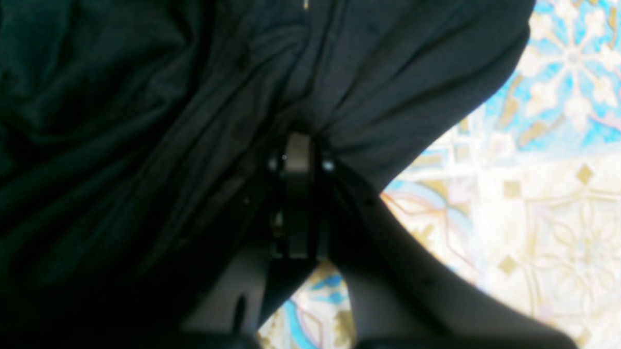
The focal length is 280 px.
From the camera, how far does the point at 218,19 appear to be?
0.342 ft

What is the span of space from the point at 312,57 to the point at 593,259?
139 millimetres

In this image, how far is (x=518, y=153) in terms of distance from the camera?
11.5 cm

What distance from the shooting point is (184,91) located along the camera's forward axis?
0.102 m

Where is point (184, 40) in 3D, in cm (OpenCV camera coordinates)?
(-4.6, -4.9, 10.3)

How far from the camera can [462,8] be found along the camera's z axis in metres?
0.109

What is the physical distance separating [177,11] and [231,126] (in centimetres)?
4.8

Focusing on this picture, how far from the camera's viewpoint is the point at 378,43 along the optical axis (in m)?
0.108

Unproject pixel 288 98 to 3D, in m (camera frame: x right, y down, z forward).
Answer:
(-0.008, -0.028, 0.105)

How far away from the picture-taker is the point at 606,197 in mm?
117

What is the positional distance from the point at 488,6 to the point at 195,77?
0.115 metres

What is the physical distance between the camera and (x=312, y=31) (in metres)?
0.106

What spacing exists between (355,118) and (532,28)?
8.5 cm

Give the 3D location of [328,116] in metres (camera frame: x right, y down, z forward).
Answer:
(0.006, -0.021, 0.105)

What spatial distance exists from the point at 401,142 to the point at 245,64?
6.4 centimetres

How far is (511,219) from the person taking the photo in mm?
115

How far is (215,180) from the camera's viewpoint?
0.100 metres

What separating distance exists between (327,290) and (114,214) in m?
0.082
